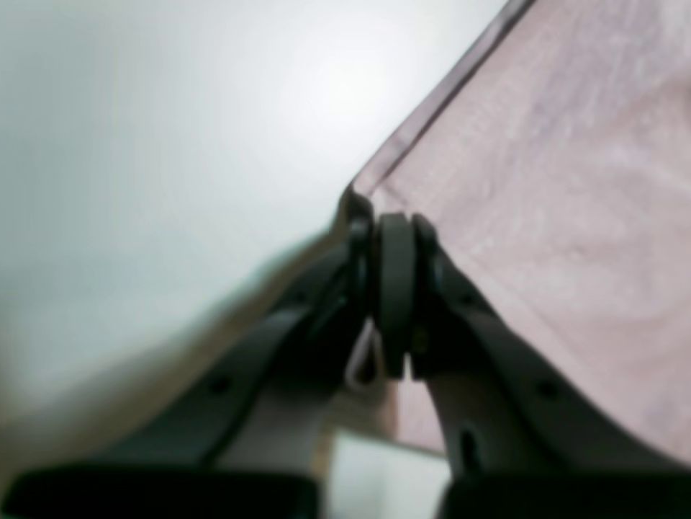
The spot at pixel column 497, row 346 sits 7.1 centimeters from the camera.
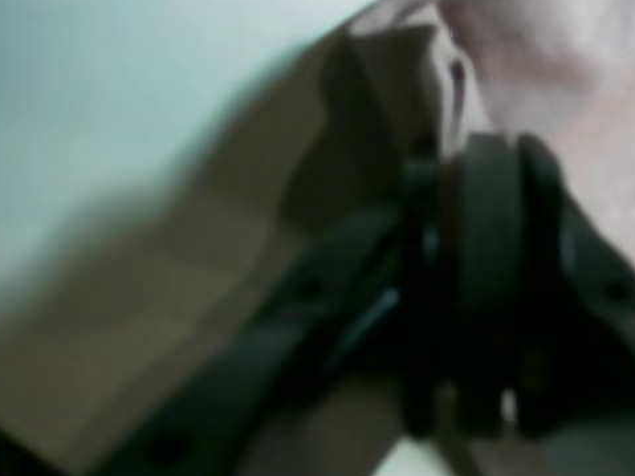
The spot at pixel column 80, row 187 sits 11.3 centimeters from the camera.
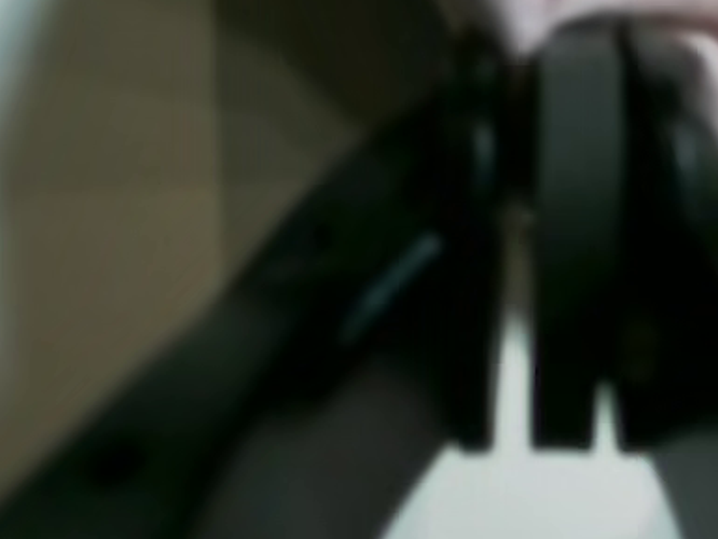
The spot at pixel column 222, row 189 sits 16.2 centimeters from the camera.
